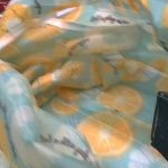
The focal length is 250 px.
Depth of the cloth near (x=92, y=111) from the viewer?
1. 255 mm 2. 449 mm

1

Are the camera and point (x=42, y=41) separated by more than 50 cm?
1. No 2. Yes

1

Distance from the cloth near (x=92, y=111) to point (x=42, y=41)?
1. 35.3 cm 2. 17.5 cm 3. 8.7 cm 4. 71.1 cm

3

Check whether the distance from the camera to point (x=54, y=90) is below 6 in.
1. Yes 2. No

2

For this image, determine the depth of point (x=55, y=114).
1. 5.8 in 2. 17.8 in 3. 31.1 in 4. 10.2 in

4

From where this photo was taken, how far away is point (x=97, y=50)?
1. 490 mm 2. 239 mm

2

